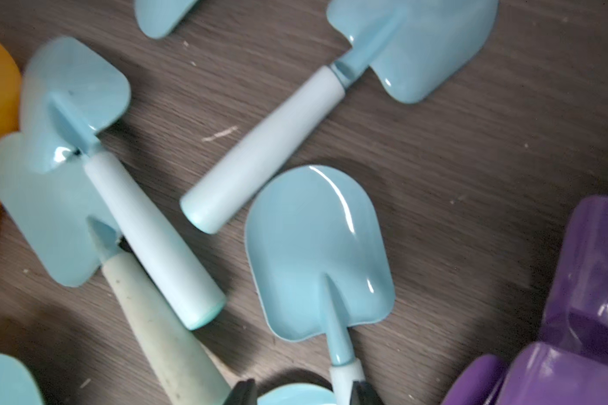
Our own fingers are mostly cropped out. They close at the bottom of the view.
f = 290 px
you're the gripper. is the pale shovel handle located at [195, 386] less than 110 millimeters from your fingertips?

yes

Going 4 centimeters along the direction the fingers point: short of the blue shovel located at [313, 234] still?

yes

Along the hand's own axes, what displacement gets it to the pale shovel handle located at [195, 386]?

left by 57 millimeters, down by 42 millimeters and forward by 34 millimeters

